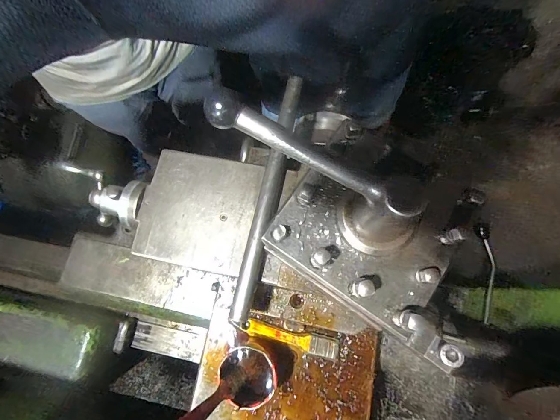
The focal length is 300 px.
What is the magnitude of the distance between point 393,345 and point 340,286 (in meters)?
0.245

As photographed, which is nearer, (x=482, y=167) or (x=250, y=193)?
(x=250, y=193)

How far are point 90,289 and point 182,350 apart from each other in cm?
17.0

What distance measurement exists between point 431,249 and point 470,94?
125.0 centimetres

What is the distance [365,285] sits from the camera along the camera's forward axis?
0.713 ft

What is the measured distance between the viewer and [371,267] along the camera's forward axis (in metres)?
0.248

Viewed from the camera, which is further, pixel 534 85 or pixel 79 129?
pixel 534 85

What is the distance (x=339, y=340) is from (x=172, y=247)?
236mm

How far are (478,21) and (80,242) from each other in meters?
1.368

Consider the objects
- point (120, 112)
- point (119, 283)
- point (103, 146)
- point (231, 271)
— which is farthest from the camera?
point (103, 146)

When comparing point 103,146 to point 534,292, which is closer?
point 534,292

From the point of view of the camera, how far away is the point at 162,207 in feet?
1.174

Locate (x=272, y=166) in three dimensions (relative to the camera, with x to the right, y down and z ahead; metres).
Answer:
(-0.010, -0.052, 0.354)

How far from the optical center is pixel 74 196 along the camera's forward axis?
97.6 cm

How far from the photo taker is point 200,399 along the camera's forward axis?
364mm

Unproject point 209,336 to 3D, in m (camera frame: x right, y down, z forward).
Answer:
(-0.092, 0.163, 0.382)

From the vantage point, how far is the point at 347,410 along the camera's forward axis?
0.362 m

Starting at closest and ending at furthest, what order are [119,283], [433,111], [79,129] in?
[119,283] < [79,129] < [433,111]

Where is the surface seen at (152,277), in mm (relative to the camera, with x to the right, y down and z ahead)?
(-196, 102, 448)

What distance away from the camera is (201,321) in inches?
17.49

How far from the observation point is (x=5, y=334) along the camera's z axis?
1.285 feet

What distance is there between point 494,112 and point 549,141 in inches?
10.18

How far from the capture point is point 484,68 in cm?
116.6
